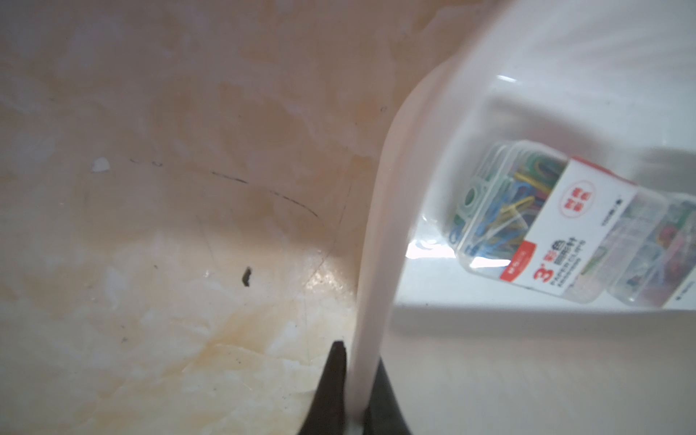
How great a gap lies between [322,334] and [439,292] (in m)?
0.069

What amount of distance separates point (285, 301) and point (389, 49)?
119mm

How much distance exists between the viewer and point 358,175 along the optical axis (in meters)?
0.110

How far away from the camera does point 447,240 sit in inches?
4.47

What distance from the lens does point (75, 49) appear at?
8.4 cm

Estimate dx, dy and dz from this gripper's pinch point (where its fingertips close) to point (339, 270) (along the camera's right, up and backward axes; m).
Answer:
(-0.006, 0.024, -0.031)

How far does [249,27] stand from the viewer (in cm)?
8.8

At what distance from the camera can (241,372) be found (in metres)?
0.141

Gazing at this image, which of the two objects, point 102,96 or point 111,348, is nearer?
point 102,96

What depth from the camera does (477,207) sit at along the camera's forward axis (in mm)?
98

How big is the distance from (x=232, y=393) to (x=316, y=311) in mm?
74

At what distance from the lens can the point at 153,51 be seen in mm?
86

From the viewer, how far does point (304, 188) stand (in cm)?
11.0

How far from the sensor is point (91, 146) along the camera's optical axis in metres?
0.094

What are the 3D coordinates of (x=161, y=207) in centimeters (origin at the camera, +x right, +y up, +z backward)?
(-8.2, 0.3, -10.5)

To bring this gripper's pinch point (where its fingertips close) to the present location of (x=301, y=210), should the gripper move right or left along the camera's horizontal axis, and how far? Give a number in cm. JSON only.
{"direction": "left", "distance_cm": 2.3}

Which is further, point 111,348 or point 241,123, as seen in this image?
point 111,348

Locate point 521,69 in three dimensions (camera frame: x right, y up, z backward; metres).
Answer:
(0.065, 0.053, -0.094)

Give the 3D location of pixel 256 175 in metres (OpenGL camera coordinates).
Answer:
(-0.041, 0.016, -0.105)

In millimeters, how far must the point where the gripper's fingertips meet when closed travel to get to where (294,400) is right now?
91

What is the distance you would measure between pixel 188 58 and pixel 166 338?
12.6 cm

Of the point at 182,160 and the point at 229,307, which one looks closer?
the point at 182,160

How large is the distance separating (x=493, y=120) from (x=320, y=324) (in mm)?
126

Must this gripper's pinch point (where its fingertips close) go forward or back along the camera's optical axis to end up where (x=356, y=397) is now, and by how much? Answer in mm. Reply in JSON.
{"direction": "back", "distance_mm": 28}

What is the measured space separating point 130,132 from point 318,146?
7.2cm
